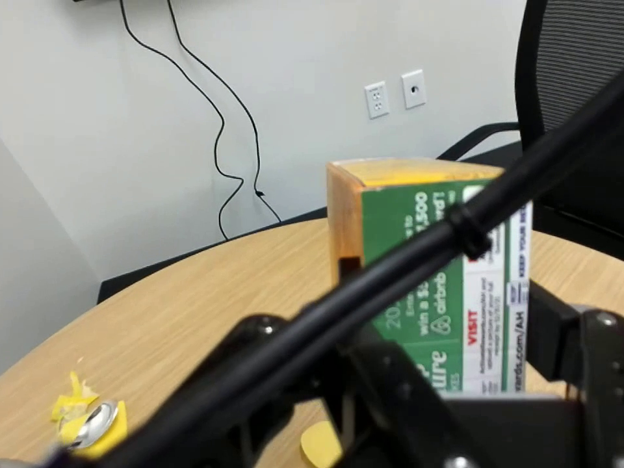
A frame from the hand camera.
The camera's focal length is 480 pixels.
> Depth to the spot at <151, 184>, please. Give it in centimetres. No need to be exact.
142cm
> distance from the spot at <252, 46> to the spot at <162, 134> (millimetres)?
346mm
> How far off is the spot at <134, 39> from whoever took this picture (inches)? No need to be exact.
48in
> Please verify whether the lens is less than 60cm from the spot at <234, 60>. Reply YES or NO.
NO
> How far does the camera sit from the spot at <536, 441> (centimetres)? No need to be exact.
8cm
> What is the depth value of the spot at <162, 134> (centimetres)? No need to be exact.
135cm
